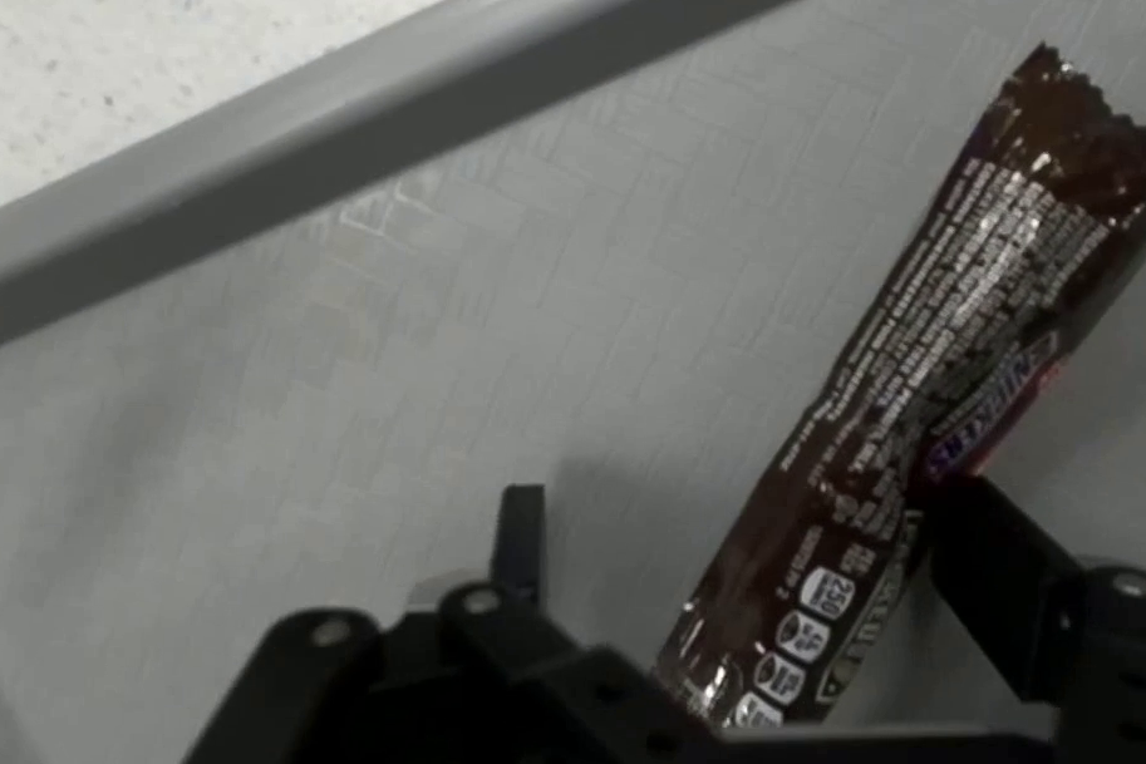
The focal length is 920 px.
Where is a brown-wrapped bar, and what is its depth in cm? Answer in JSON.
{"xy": [1048, 212], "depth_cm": 13.6}
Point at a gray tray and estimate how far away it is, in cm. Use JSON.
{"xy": [99, 466], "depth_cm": 19.3}
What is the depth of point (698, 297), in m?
0.171
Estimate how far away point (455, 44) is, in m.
0.148
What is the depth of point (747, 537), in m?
0.160
